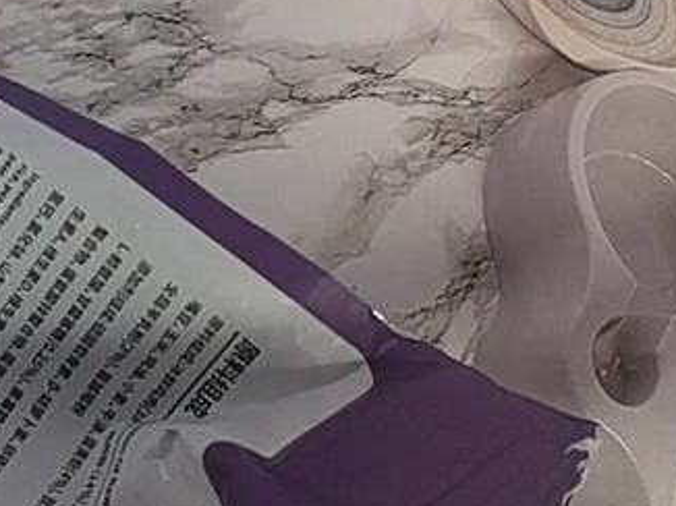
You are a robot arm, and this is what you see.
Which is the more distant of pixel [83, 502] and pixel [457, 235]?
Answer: Pixel [457, 235] is more distant.
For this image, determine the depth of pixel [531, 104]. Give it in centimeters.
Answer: About 35.6 cm from the camera.
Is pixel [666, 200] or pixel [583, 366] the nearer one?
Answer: The nearer one is pixel [583, 366].
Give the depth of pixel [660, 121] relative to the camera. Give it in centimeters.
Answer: About 33.3 cm from the camera.
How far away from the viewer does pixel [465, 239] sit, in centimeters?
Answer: Its depth is about 31.1 cm.
